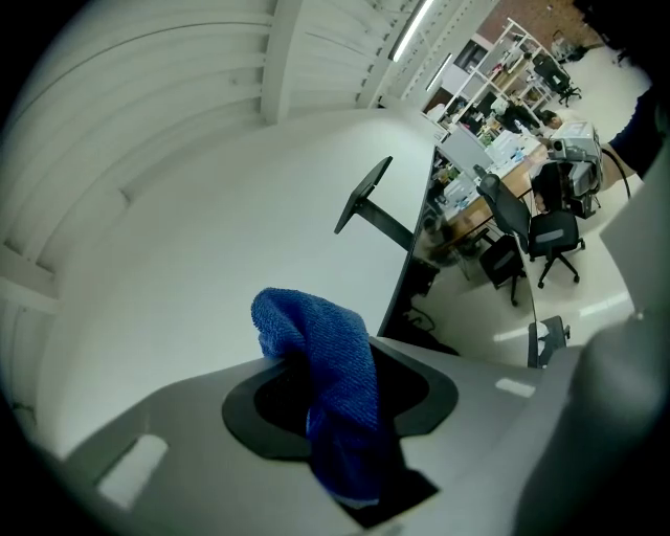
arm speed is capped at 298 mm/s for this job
How far away from the viewer does the point at <300, 202> sit, in millimetres?

around 731 millimetres

Please tell me the depth of the spot at <325, 356> as seen from the camera. Give it in millimetres.

around 79 millimetres

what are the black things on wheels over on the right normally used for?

they're for sitting on while working at a desk.

Depth comparison between the point at <285, 340> and the point at <220, 330>: which is farther?

the point at <220, 330>

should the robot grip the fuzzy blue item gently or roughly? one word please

gently

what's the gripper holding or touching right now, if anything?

a blue fabric item

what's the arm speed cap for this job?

298 mm/s

